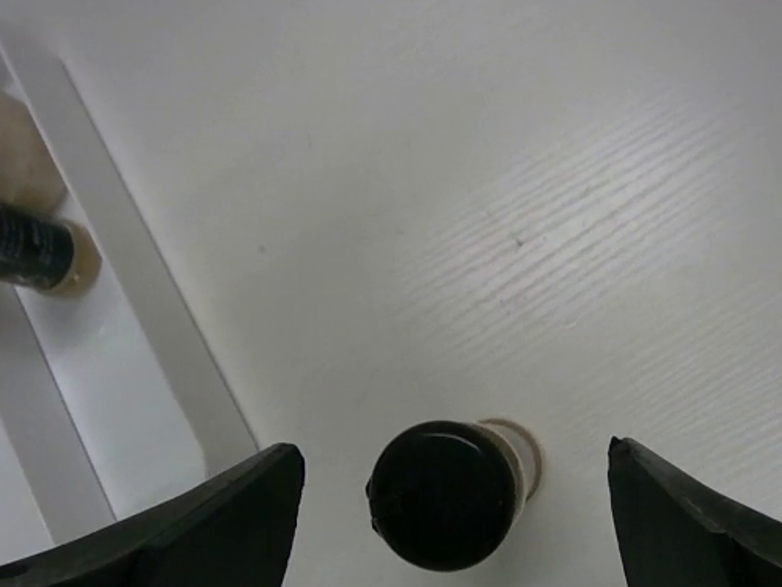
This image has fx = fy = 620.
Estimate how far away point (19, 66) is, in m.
0.299
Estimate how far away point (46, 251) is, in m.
0.285
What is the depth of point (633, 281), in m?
0.265
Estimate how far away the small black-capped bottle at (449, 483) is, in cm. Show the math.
Real size: about 4.0 cm
Opposite edges: (390, 444), (511, 525)
Size in the image = sqrt((511 - 390)^2 + (525 - 444)^2) = 146 px
Distance from the camera = focal length * real size / size in the image = 620 * 4.0 / 146 = 17.0 cm
